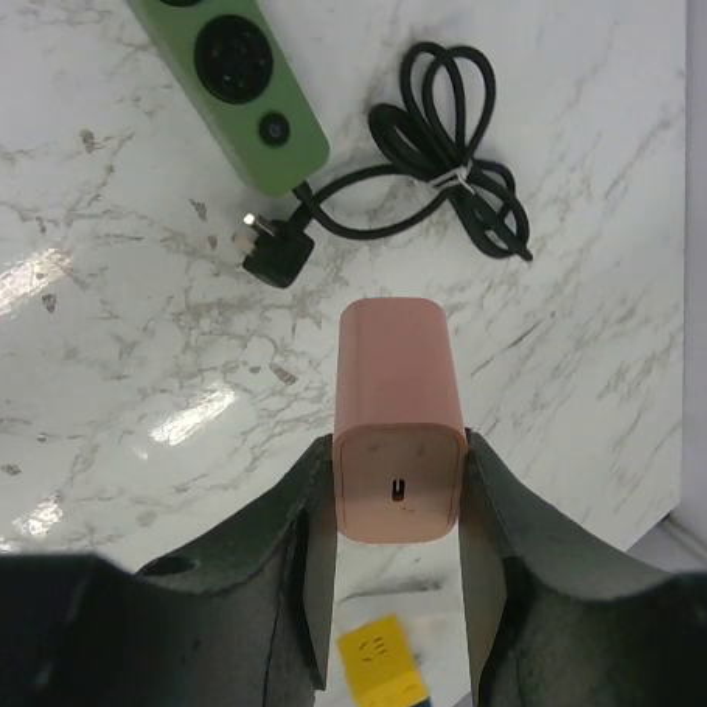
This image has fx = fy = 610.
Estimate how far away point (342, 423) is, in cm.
12.5
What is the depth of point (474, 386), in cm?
53.1
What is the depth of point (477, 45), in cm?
37.8
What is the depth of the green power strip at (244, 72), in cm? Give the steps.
Actual span ≈ 4.8 cm
Edge pixels: (194, 104), (280, 50)
Span in the image = √((280 - 194)² + (104 - 50)²) = 102 px
Depth = focal length · actual span / span in the image = 610 · 4.8 / 102 = 28.7 cm
